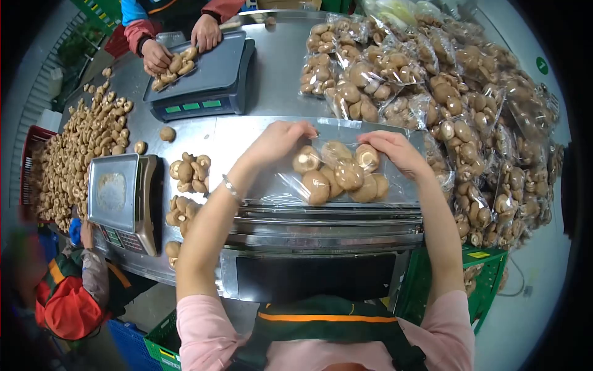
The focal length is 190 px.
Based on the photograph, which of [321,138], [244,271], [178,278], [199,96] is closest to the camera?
[178,278]

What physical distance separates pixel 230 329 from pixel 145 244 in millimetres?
501

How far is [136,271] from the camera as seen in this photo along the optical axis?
1.742 feet

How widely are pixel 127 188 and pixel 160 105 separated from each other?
0.299 metres

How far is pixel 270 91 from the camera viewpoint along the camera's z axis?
578 millimetres

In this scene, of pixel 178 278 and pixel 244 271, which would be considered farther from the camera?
pixel 244 271

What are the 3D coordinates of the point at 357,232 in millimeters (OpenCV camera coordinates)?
(149, 86, 370)

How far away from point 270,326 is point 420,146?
0.484 m

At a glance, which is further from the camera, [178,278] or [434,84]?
[434,84]

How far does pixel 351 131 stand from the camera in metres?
0.371

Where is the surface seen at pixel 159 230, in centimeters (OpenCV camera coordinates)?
(-44.9, 14.1, 55.6)

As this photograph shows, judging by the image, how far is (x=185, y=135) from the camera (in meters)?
0.570

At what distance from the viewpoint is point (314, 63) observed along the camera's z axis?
0.519 m

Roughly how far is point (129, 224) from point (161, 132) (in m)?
0.332

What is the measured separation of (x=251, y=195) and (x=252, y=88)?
15.73 inches

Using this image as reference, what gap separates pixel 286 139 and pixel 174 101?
1.506 feet

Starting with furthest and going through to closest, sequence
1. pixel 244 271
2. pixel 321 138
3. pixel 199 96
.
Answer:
1. pixel 199 96
2. pixel 244 271
3. pixel 321 138

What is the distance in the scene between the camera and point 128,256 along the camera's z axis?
565 millimetres

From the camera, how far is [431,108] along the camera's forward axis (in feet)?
1.240

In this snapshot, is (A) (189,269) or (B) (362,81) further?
(B) (362,81)

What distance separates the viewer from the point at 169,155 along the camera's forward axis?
56.6 cm

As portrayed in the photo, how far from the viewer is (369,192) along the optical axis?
31.7cm

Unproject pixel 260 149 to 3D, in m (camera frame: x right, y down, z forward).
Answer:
(-0.039, -0.064, 0.288)
